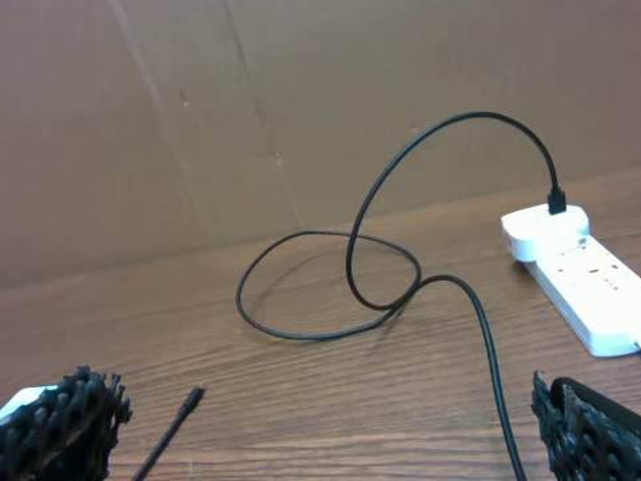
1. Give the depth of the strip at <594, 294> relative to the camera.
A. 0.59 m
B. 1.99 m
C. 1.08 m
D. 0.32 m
D
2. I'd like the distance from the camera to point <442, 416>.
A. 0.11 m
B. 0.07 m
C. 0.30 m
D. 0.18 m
C
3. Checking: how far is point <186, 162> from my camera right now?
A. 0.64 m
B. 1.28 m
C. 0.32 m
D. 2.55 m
A
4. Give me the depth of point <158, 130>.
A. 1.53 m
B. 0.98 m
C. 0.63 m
C
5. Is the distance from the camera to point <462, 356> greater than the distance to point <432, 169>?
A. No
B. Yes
A
